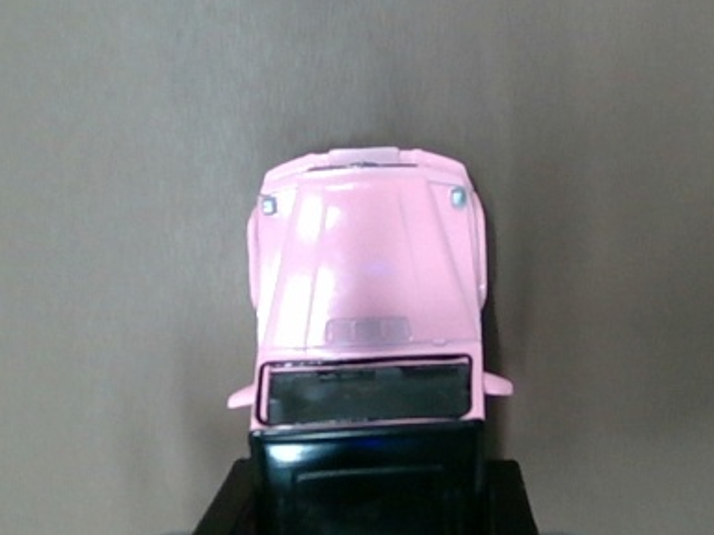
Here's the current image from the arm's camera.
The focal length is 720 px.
**From this vantage point, how far off is the spot at pixel [315, 210]?
Options: 29.0 cm | 7.4 cm | 14.6 cm | 57.5 cm**
14.6 cm

**Tell me the distance between the spot at pixel [638, 305] and the spot at pixel [315, 210].
Options: 2.0 cm | 8.6 cm | 17.7 cm | 4.1 cm**
8.6 cm

**From where this photo was taken, how far away is the spot at pixel [56, 324]?
Options: 40.3 cm | 18.5 cm**
18.5 cm

**Can you tell how far the spot at pixel [175, 461] is from the camera?
Options: 9.8 cm | 18.8 cm**
18.8 cm

